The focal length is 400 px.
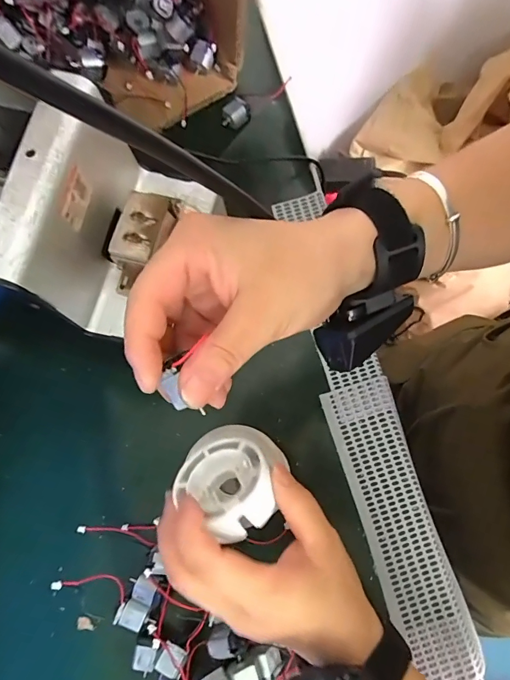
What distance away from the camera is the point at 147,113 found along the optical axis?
1.420ft

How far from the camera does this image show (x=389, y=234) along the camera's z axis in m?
0.205

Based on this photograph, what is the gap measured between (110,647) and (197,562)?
0.163 metres

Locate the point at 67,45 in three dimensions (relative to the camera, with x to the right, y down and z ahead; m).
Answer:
(-0.153, -0.247, 0.417)

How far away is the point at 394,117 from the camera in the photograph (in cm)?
84.0

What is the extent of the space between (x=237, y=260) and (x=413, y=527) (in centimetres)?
23.3

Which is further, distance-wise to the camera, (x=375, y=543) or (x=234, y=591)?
(x=375, y=543)

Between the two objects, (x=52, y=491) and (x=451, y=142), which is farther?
(x=451, y=142)

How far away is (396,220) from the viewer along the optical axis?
208 millimetres

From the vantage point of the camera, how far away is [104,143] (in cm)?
29.4

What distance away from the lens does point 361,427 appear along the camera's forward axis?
11.97 inches

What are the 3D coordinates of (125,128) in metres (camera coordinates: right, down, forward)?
(-0.035, -0.060, 0.135)

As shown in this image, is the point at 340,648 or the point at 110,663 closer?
the point at 340,648

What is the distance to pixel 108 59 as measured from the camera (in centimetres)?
44.9

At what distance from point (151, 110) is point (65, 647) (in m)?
0.460

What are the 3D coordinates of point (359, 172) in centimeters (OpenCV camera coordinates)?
(22.1, -32.6, 84.2)

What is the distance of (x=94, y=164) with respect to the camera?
29.4 cm

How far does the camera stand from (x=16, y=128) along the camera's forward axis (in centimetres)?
31.1

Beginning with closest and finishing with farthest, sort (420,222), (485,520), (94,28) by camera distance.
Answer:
(420,222) < (485,520) < (94,28)

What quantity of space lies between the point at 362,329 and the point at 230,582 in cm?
15.1

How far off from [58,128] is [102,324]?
10.4 cm

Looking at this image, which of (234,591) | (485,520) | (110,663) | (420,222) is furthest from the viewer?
(485,520)

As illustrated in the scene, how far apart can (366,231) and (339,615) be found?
0.197m
